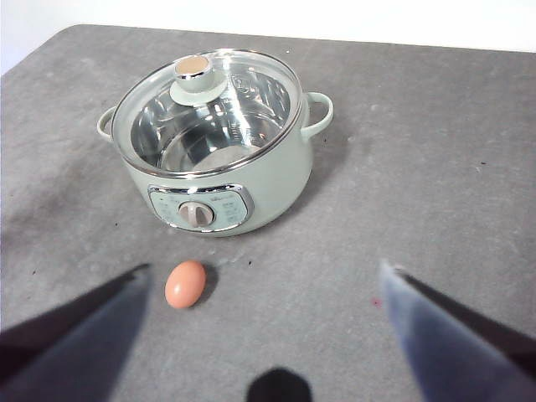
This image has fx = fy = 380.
Suppose the lid gets the label 'smaller item' and the knob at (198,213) gets 'larger item'. Is that labeling mistaken?
A. no B. yes
B
Would the pot at (211,134) slide through a gap that the egg at (185,285) only barely fits through?
A. yes B. no
B
Someone mistakenly called the smaller of these two the bigger one. Which did they call bigger, the egg at (185,285) or the lid?
A. the egg B. the lid
A
Discarding the one that sits higher in the picture, which of the lid or the knob is kept?
A. the lid B. the knob
B
On a crowded shelf, which would be harder to squeeze into a gap, the pot at (211,134) or the knob?
A. the pot B. the knob
A
In pixel coordinates with the origin at the top-left and y increasing downward, which has the smaller y value: the egg at (185,285) or the knob?
A. the egg B. the knob
B
